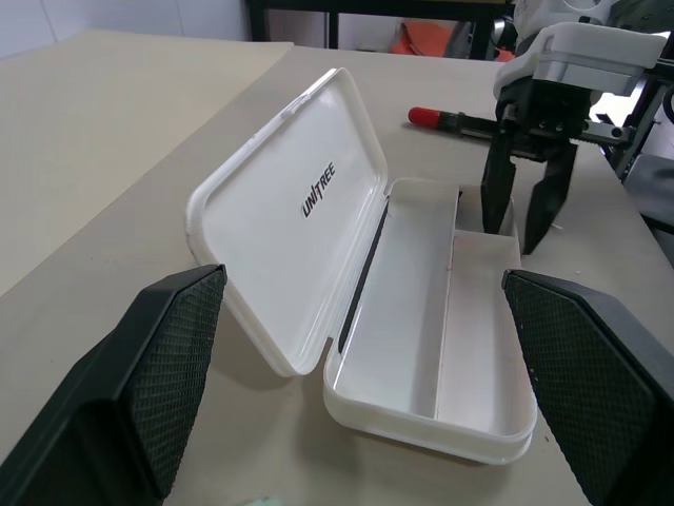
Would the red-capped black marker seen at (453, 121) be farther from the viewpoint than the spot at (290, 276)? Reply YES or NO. YES
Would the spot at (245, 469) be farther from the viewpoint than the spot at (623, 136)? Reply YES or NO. NO
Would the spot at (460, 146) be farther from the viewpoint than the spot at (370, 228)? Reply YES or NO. YES
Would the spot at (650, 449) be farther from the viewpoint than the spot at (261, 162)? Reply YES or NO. NO
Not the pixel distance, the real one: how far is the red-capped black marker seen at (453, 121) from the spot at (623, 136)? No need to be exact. approx. 0.18 m
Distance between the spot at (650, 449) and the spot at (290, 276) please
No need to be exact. approx. 0.16 m
